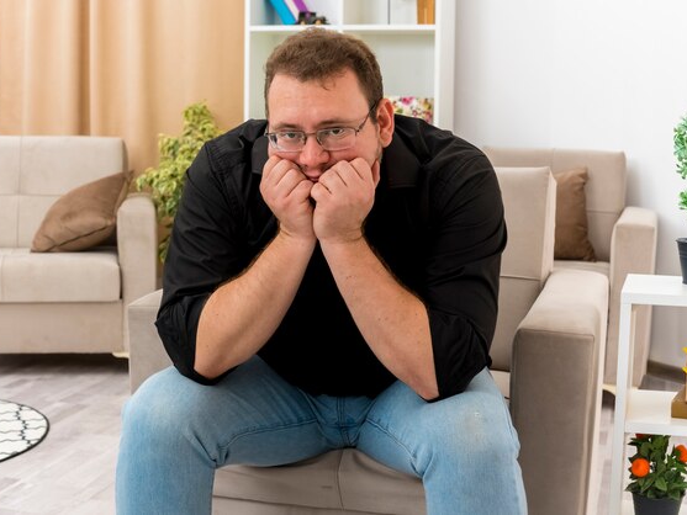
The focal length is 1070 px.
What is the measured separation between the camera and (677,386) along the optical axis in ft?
12.2

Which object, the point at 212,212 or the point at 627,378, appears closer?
the point at 212,212

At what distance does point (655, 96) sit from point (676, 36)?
0.75ft

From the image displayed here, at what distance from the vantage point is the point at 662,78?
391cm

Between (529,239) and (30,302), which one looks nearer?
(529,239)

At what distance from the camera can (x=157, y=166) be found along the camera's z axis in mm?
4605

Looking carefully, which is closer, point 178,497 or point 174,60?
point 178,497

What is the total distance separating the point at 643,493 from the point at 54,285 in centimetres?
223

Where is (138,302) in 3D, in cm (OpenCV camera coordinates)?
(-40, 9, 208)

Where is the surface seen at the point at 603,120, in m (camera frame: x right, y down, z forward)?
(1.00, -0.53, 4.10)

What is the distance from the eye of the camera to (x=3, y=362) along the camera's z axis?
4.04 meters

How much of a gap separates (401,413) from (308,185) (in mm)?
395

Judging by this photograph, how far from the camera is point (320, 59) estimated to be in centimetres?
168

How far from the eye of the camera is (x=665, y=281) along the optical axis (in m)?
2.34

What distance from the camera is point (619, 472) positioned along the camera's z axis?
2.23m

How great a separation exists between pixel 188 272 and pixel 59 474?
1.20m

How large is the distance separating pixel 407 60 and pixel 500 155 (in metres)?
0.66

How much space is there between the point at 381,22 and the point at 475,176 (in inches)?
107

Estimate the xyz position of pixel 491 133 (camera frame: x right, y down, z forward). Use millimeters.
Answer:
(611, -512, 4419)

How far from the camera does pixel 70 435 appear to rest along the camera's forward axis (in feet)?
10.2

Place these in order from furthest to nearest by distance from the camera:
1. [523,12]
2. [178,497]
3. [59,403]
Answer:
1. [523,12]
2. [59,403]
3. [178,497]

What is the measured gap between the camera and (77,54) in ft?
14.9

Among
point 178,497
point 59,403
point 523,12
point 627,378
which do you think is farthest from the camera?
point 523,12
